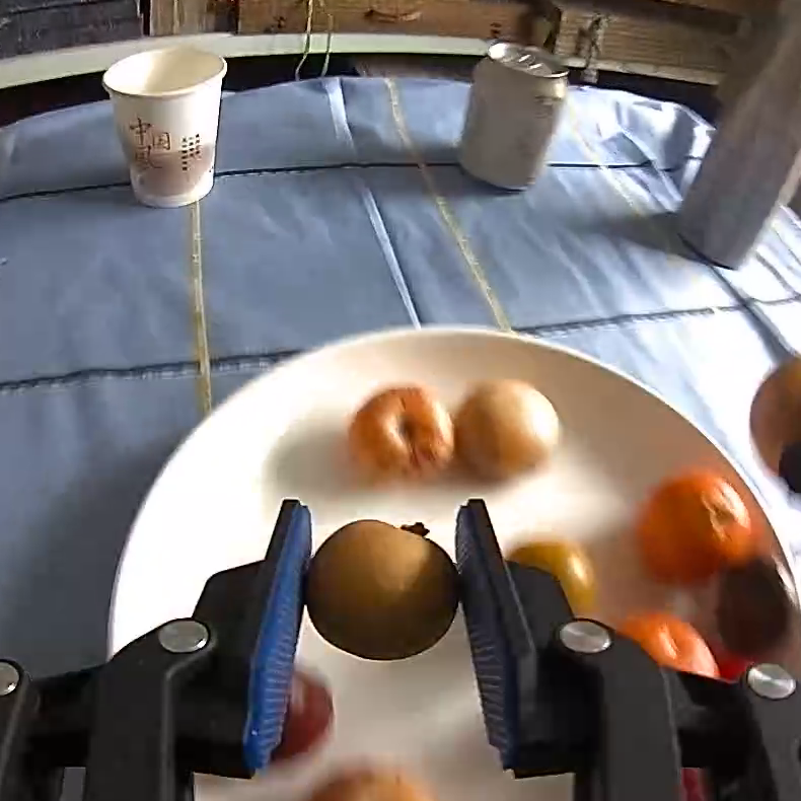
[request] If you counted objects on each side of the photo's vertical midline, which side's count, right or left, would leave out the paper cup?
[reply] right
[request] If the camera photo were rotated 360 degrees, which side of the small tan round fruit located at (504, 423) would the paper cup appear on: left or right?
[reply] left
